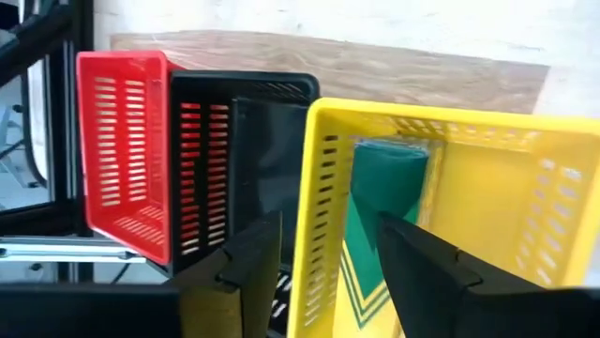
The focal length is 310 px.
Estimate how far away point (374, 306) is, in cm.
12.7
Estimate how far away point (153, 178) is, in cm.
29.4
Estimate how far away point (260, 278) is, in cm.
7.5
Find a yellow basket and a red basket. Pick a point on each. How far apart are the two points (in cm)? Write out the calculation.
Yellow basket: at (511, 198), depth: about 15.7 cm
Red basket: at (122, 76), depth: about 26.2 cm
Offset across the image: about 28.0 cm
Depth offset = 26.2 - 15.7 = 10.5 cm
Total distance = sqrt(offset across the image^2 + depth offset^2) = sqrt(28.0^2 + 10.5^2) = 29.9 cm
